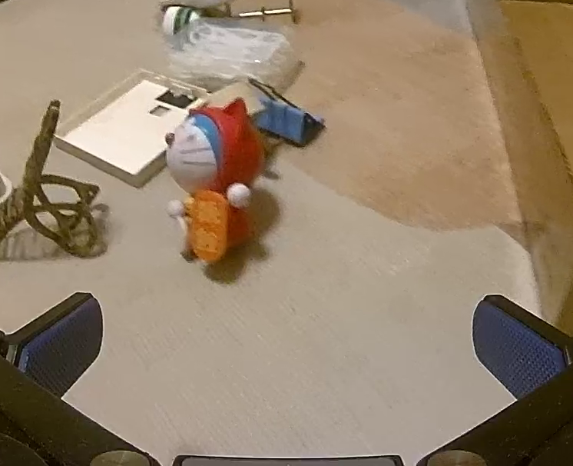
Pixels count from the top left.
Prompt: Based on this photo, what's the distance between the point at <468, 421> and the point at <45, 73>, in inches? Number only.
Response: 16

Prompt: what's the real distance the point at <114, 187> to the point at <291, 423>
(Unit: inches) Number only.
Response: 7

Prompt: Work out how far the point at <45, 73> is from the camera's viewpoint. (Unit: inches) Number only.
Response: 17

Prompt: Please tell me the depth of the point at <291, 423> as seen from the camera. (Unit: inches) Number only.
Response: 8

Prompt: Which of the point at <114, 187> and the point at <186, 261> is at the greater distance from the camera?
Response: point at <114, 187>

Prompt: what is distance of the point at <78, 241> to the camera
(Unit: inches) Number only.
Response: 11

